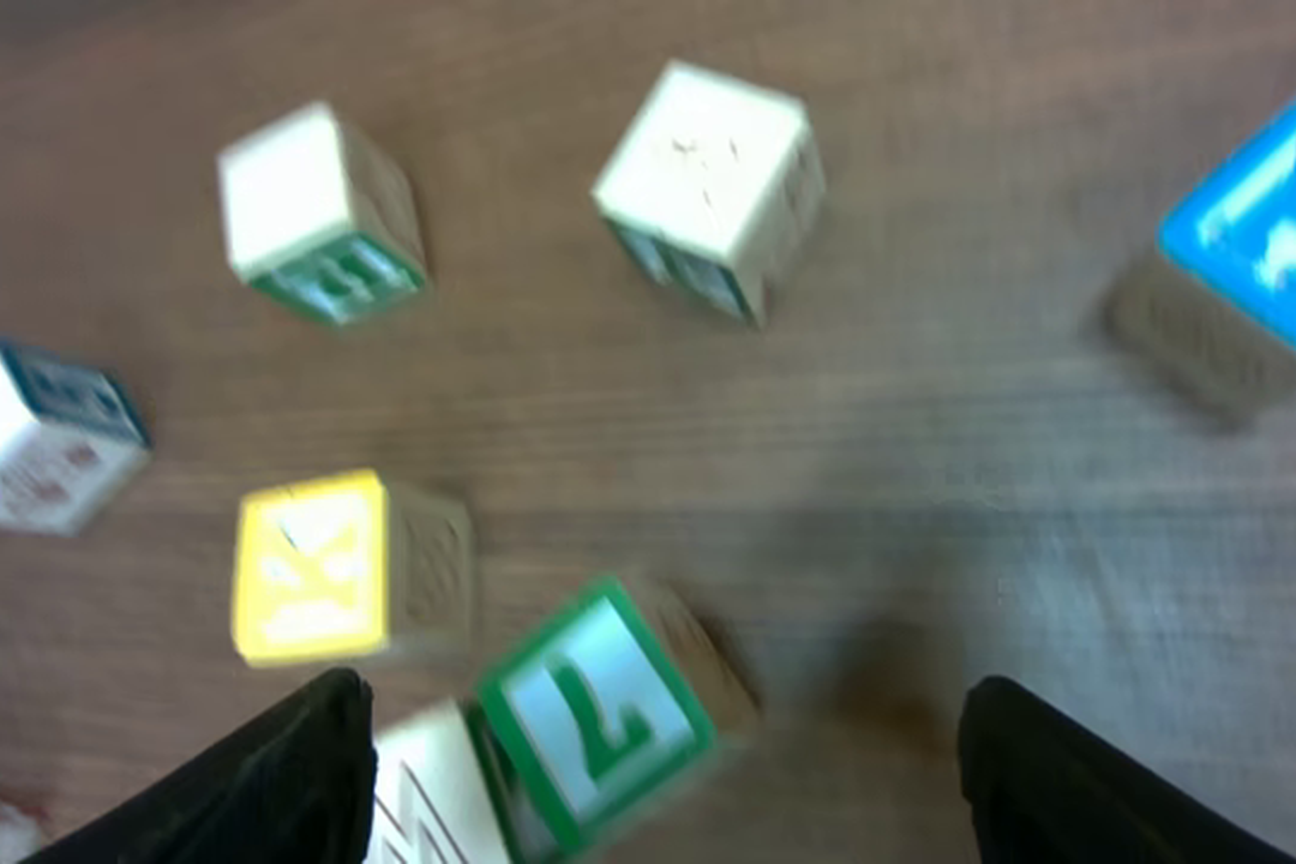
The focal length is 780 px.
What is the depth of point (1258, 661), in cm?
11.9
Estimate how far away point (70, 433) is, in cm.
17.7
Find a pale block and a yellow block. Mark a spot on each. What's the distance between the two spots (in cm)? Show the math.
Pale block: pixel (34, 430), depth ~ 17.0 cm
Yellow block: pixel (354, 574), depth ~ 13.4 cm
Offset across the image ~ 9.0 cm
Depth offset = 17.0 - 13.4 = 3.6 cm
Total distance = sqrt(offset across the image**2 + depth offset**2) = sqrt(9.0**2 + 3.6**2) = 9.7 cm
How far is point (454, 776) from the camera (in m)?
0.12
